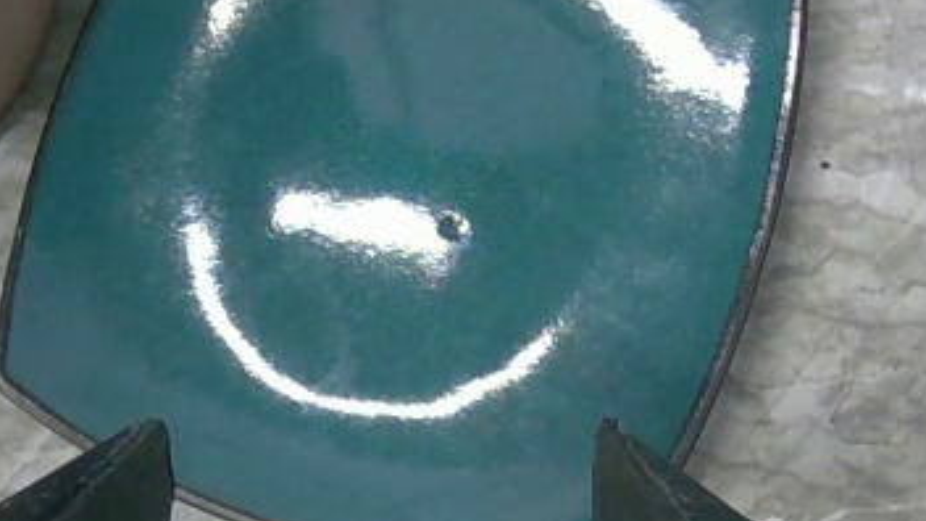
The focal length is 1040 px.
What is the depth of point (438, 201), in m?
0.26
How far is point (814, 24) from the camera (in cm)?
26.4
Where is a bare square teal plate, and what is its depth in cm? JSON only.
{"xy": [419, 172], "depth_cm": 26.4}
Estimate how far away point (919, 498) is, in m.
0.24
